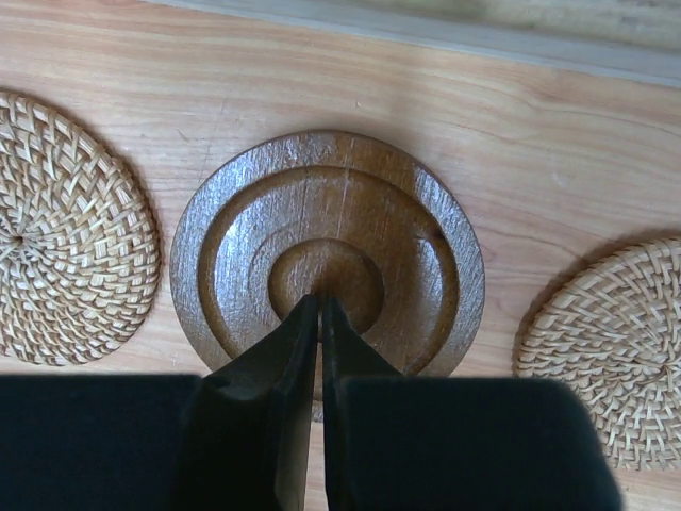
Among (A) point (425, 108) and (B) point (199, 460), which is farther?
(A) point (425, 108)

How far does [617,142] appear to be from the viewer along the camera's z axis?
12.7cm

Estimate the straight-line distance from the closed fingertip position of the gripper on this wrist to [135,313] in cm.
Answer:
7.3

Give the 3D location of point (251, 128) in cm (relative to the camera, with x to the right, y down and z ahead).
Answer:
(-2.8, -4.1, 13.6)

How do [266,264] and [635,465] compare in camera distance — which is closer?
[266,264]

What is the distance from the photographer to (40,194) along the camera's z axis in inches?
5.72

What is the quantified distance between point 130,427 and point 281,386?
0.041 m

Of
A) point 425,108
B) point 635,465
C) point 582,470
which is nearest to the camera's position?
point 582,470

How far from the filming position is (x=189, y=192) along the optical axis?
14.5 cm

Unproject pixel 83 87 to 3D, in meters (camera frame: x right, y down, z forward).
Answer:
(-0.084, -0.055, 0.136)

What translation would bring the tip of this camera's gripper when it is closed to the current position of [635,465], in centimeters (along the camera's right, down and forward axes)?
(12.9, 6.8, 1.9)

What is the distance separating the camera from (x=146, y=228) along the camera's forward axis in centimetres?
14.7

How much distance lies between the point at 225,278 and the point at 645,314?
14.7cm

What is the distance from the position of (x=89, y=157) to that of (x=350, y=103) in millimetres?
91

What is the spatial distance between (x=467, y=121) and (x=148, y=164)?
108 mm

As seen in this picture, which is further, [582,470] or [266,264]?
[266,264]

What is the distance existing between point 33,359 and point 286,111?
0.149 m

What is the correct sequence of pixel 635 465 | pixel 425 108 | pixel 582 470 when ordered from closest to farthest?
pixel 582 470
pixel 425 108
pixel 635 465

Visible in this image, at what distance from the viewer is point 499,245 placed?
14.2cm

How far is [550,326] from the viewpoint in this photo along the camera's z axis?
145 mm

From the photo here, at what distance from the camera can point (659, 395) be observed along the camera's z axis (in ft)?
0.499

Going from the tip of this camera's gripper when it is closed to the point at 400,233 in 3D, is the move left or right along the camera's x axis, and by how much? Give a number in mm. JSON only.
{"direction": "right", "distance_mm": 27}

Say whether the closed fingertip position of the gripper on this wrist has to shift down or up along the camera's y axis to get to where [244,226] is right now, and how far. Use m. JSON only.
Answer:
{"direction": "up", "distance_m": 0.028}

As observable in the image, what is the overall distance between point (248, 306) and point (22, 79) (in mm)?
107

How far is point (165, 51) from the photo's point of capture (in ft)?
0.425

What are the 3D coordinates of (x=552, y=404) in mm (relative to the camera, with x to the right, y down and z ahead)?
(17, 12, 32)

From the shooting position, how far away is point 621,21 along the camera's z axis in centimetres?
7.2
